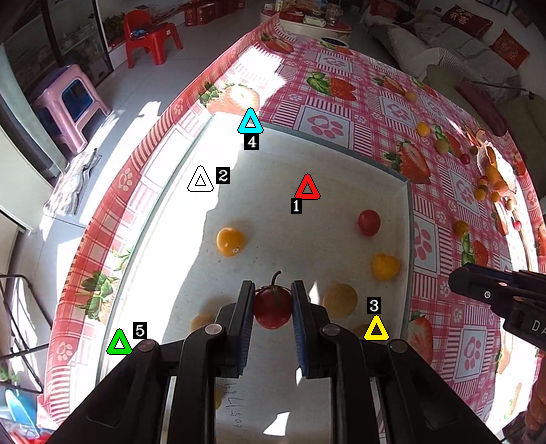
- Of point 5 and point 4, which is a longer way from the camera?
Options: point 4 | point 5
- point 4
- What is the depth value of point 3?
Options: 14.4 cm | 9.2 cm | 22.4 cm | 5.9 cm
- 14.4 cm
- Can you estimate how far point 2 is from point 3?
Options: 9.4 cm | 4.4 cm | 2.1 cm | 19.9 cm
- 19.9 cm
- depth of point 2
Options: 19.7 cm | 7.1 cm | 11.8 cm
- 19.7 cm
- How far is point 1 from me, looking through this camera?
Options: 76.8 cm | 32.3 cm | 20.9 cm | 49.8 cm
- 20.9 cm
